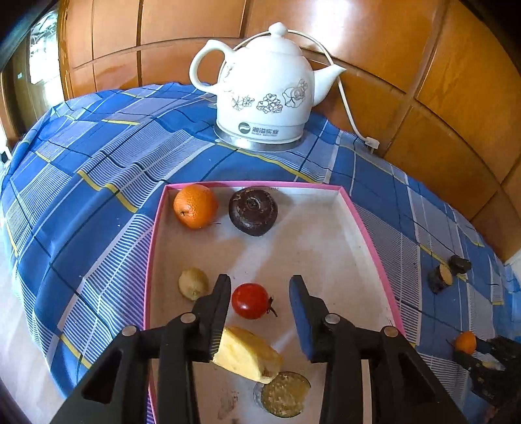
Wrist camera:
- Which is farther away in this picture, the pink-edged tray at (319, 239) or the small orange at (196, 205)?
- the pink-edged tray
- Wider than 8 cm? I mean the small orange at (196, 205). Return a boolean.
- false
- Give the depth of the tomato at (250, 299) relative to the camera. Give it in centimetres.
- approximately 12.8 cm
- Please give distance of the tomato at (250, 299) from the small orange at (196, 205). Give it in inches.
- approximately 3.4 in
